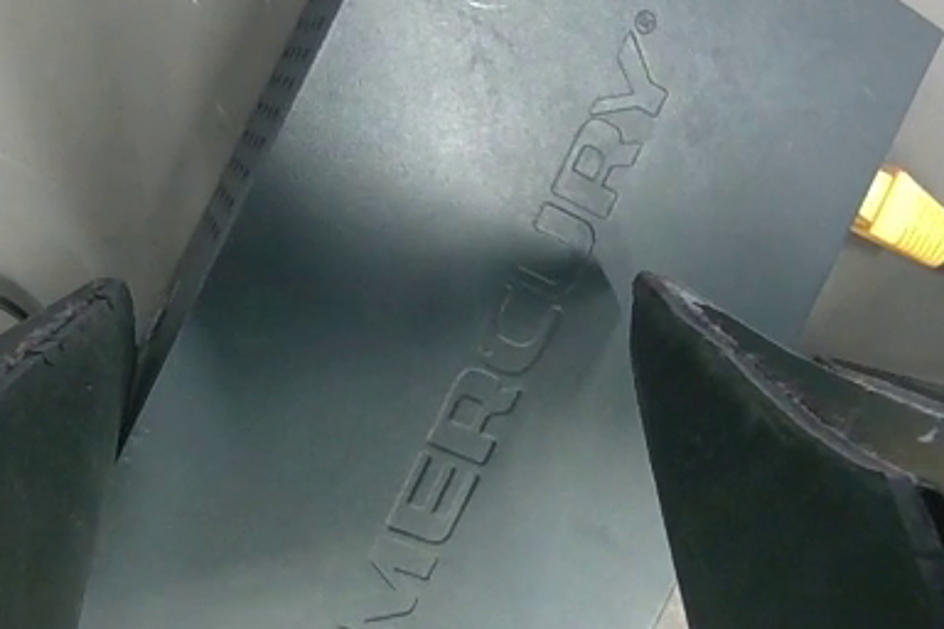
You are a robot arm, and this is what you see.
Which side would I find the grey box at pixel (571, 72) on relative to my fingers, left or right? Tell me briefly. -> Confirmed: right.
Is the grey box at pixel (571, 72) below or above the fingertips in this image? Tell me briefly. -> The grey box at pixel (571, 72) appears above the fingertips in the image.
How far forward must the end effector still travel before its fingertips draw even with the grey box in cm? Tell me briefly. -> About 2.6 centimeters, forward only.
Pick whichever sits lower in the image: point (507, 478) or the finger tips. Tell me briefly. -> In the image, point (507, 478) appears lower than the finger tips.
